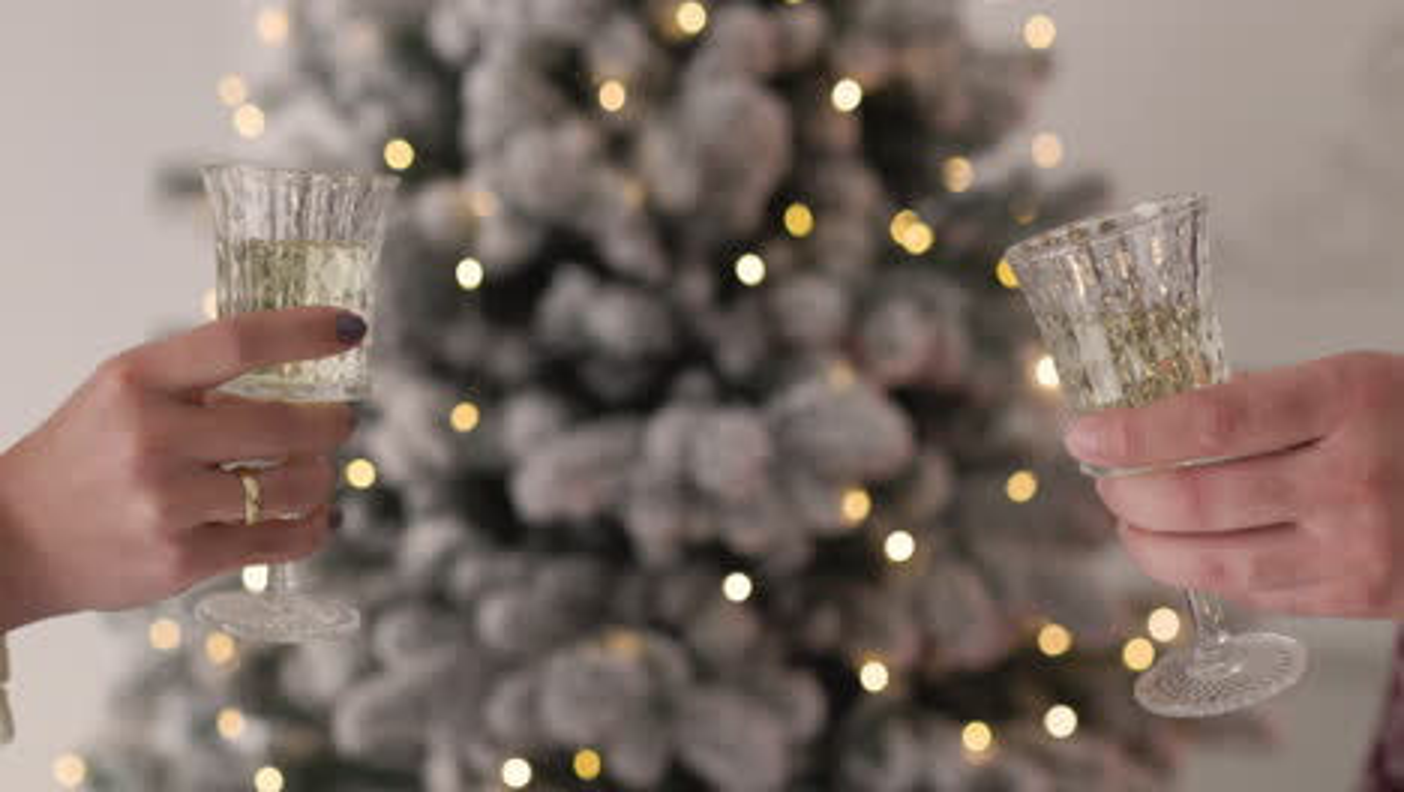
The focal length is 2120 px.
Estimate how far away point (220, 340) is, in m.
0.73
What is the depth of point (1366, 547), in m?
0.68
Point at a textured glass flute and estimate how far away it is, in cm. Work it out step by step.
Pixel: (1141, 358)
Edges: (1105, 220), (1225, 712)
Size in the image = √((1225 − 1105)² + (712 − 220)²) = 506 px
Actual size ≈ 17.4 cm
Depth = focal length × actual size / size in the image = 2120 × 17.4 / 506 = 72.9 cm
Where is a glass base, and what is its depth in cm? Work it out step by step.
Pixel: (1222, 676)
Edges: (1138, 697), (1303, 658)
Size in the image = √((1303 − 1138)² + (697 − 658)²) = 170 px
Actual size ≈ 6.0 cm
Depth = focal length × actual size / size in the image = 2120 × 6.0 / 170 = 74.8 cm
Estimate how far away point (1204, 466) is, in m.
0.69
